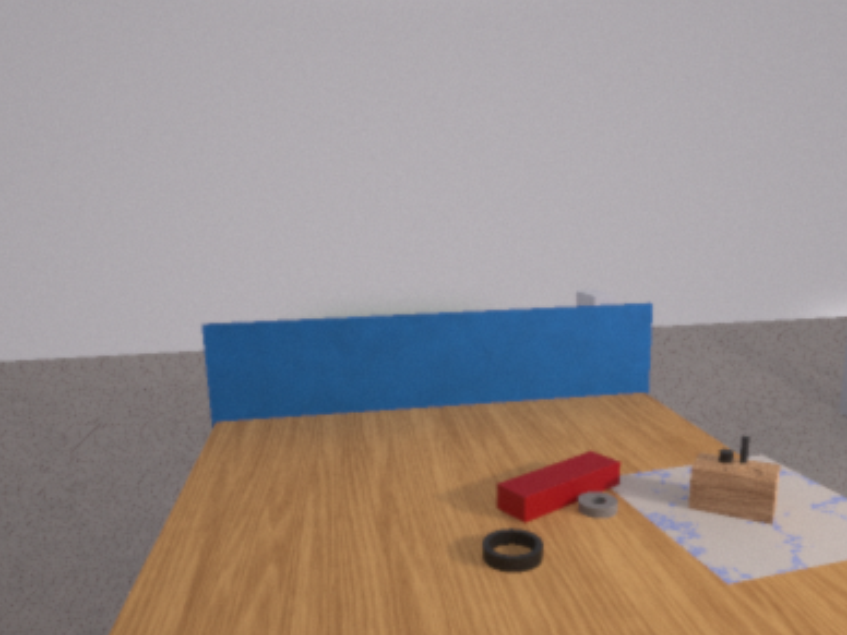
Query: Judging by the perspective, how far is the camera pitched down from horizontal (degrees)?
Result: about 10°
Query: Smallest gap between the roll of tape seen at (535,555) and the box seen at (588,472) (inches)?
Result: about 2.6 in
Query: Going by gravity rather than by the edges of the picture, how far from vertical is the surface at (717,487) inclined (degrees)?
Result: about 0°
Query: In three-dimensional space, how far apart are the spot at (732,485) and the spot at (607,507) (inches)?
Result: about 8.7 in
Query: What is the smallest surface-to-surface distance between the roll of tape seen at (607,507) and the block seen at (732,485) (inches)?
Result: about 5.1 in
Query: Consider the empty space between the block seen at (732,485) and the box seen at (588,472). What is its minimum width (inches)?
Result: about 5.5 in
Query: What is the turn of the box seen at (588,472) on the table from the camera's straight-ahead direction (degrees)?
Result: about 55°
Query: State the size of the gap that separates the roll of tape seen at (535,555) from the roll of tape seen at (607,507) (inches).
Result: about 5.9 in
